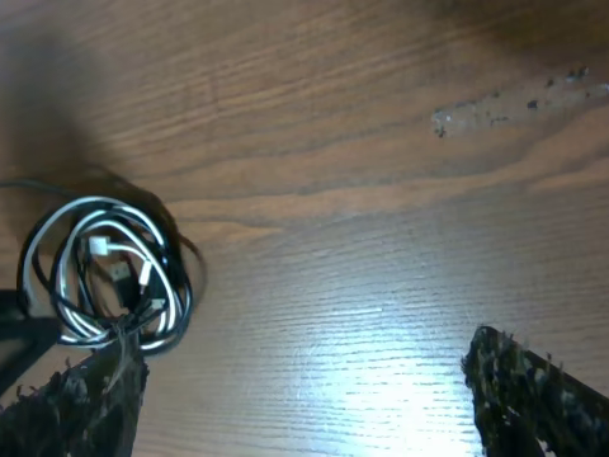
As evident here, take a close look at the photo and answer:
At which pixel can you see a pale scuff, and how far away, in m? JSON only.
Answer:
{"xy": [517, 102], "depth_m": 0.210}

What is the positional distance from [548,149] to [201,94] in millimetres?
207

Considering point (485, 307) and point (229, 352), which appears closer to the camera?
point (485, 307)

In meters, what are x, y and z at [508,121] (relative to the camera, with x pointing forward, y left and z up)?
(0.212, -0.105, 0.055)

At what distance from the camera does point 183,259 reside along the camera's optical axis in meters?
0.293

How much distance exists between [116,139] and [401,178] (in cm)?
20.7

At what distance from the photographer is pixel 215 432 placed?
306 millimetres

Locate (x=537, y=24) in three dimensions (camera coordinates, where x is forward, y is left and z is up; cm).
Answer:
(20.2, -11.5, 10.0)

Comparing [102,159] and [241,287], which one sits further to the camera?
[102,159]

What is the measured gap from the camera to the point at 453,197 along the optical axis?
0.744 ft

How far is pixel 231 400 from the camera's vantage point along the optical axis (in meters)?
0.296

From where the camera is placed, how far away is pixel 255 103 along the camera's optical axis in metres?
0.258

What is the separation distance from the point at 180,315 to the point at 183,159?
0.110m

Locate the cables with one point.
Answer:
(111, 273)

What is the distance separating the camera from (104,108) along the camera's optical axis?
0.298m

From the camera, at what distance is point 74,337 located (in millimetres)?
329

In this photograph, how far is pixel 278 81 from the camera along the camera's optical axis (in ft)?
0.822

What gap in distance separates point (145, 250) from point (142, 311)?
0.048m
